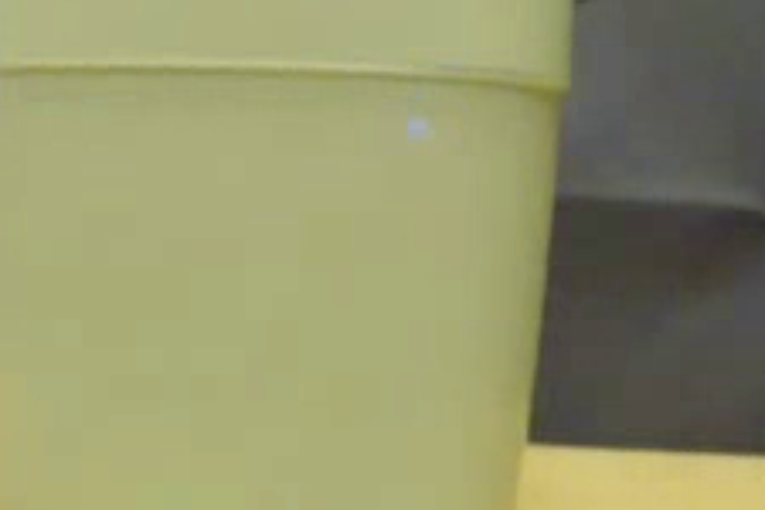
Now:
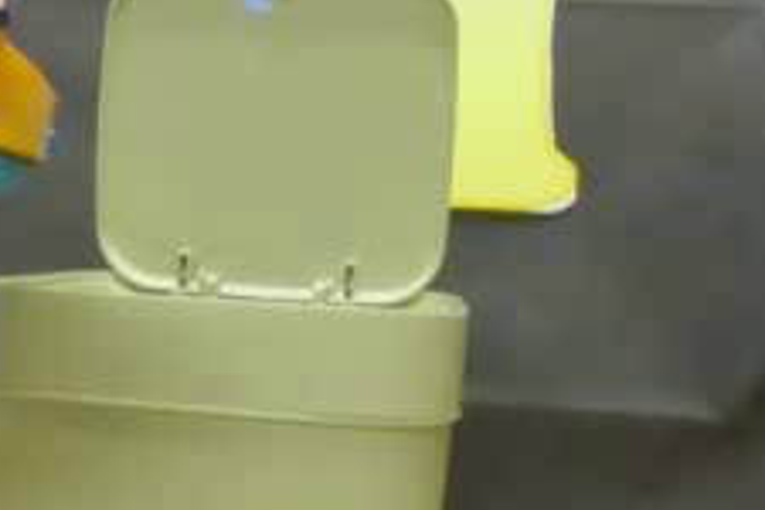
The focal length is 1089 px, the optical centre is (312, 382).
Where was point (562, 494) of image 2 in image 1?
[610, 283]
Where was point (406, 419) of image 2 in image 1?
[508, 76]
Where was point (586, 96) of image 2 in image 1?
out of view
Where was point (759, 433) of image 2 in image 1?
out of view
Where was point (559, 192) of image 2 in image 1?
out of view
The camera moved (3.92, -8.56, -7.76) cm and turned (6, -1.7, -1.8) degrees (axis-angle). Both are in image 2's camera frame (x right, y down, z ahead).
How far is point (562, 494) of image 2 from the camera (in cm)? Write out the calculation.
Match in image 1: (610, 283)
Lens distortion: too large to triangulate
Estimated depth ~ 86.2 cm
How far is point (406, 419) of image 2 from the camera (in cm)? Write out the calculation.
Match in image 1: (508, 76)
Lens distortion: too large to triangulate
Estimated depth ~ 40.1 cm
